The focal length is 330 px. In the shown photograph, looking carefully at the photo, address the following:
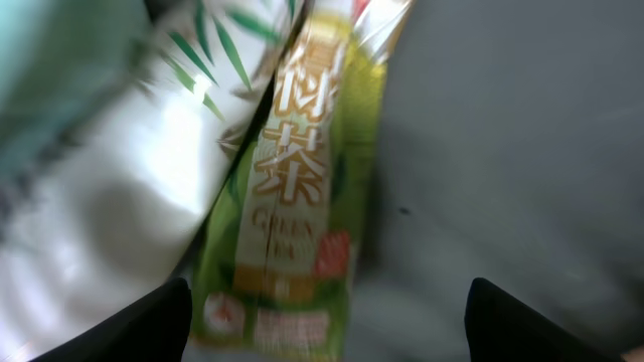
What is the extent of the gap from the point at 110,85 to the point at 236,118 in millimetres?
31

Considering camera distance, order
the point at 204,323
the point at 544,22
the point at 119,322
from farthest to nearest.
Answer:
the point at 544,22, the point at 204,323, the point at 119,322

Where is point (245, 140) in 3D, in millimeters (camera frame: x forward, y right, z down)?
(85, -20, -11)

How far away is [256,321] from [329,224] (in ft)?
0.12

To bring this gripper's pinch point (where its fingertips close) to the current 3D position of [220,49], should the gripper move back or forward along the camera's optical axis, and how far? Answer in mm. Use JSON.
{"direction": "back", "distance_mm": 21}

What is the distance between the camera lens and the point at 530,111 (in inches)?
5.49

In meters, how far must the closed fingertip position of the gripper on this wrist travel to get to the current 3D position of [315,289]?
0.003

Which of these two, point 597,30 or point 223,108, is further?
point 597,30

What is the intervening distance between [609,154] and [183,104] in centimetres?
17.3

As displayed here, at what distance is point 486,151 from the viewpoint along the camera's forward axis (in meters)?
0.14

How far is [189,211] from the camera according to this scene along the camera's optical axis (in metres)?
0.09

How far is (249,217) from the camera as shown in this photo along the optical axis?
8.7cm

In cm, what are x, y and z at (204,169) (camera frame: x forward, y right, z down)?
(8.4, -3.0, -0.3)

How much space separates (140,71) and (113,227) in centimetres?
4.1

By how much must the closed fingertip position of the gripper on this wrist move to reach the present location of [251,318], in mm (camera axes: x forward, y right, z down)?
(1, -20, 7)

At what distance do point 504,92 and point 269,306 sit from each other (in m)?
0.13

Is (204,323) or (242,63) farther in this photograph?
(204,323)

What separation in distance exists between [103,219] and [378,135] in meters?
0.10

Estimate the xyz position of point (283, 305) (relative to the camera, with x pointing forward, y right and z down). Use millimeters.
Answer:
(96, -12, 36)

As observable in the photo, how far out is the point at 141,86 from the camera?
7.7 cm

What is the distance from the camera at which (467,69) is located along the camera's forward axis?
0.446 feet

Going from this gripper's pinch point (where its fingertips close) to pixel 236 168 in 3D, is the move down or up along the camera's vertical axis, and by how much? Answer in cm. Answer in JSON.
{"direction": "up", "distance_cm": 3.7}

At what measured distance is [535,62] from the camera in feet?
0.45

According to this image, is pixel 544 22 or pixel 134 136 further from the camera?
pixel 544 22

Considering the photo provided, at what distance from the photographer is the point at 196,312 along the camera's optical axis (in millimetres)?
99

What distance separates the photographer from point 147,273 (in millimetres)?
93

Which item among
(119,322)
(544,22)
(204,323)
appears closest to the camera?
(119,322)
